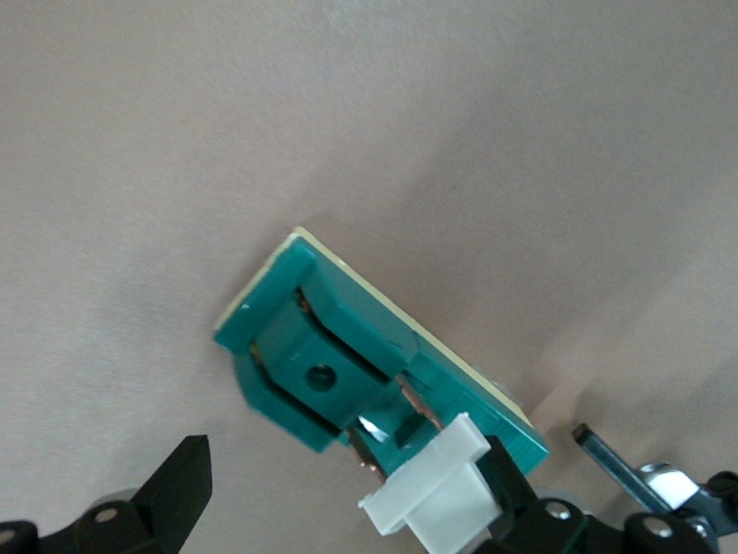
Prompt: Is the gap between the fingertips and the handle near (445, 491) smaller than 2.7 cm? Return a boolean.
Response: False

